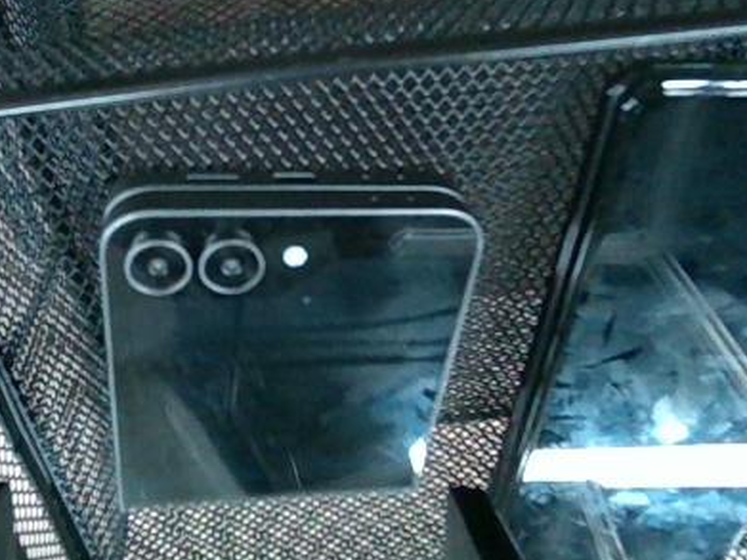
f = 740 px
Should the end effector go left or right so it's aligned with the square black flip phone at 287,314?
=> Right.
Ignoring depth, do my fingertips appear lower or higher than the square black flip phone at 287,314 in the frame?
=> Lower.
